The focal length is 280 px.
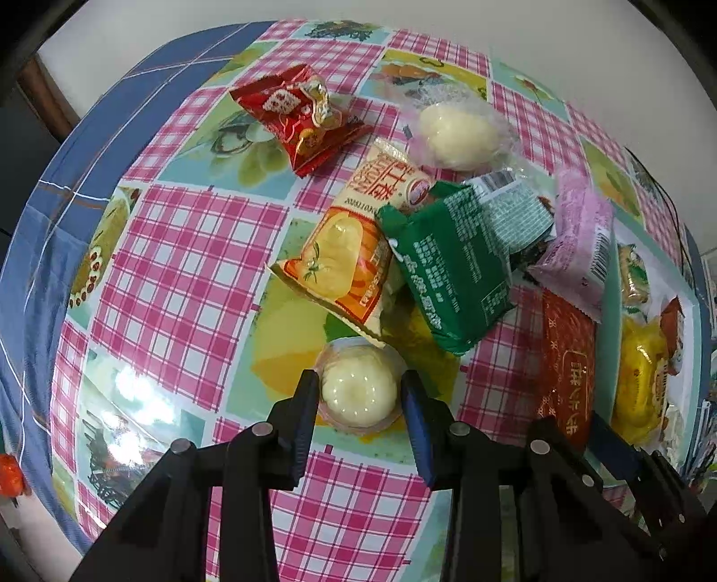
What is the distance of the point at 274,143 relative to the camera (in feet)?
0.532

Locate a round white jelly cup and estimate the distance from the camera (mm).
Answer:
(359, 387), 101 mm

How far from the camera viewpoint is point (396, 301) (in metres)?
0.143

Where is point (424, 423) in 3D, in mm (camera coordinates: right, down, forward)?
(21, 36, 79)

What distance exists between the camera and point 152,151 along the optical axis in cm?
15.8

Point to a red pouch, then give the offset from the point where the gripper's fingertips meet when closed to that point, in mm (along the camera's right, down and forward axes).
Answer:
(296, 117), offset (-37, -152, 6)

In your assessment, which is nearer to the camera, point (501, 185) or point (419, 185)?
point (419, 185)

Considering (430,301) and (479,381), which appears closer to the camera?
(430,301)

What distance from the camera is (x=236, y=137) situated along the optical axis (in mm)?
162

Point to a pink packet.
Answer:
[578,237]

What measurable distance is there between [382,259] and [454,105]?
111 millimetres

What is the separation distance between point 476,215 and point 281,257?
101mm

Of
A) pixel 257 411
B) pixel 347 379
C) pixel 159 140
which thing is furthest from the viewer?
pixel 159 140

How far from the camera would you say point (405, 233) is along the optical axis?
0.334 feet

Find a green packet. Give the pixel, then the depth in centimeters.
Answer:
(452,263), 10.7 centimeters

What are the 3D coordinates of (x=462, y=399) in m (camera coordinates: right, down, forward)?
(0.056, 0.049, 0.135)

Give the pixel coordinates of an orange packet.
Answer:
(345, 263)

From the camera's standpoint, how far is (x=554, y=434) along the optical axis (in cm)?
8.6

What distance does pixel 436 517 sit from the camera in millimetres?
116

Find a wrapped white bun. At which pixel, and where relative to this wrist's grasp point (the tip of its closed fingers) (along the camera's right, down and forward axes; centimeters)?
(456,131), offset (5.9, -13.8, -0.1)

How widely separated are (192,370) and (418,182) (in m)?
0.150

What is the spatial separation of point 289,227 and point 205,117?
0.152 metres

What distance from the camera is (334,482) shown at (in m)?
0.120
